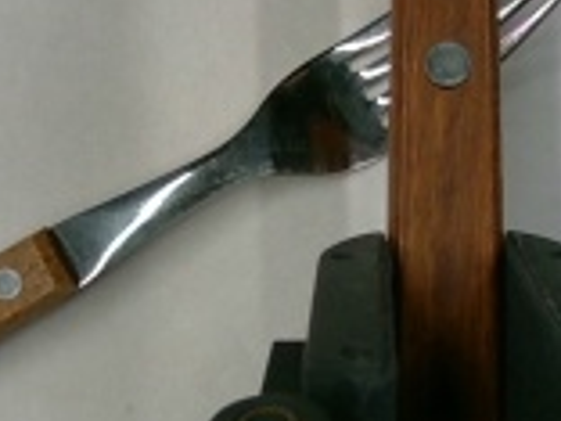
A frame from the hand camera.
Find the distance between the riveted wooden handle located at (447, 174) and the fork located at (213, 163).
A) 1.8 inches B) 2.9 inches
B)
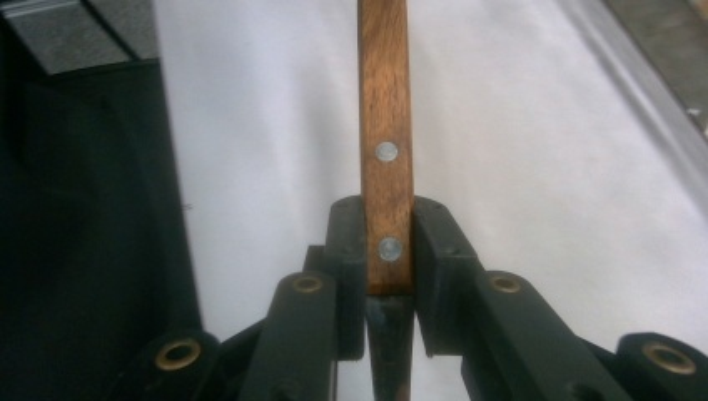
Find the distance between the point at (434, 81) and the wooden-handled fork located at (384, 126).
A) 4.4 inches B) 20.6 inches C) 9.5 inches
A)
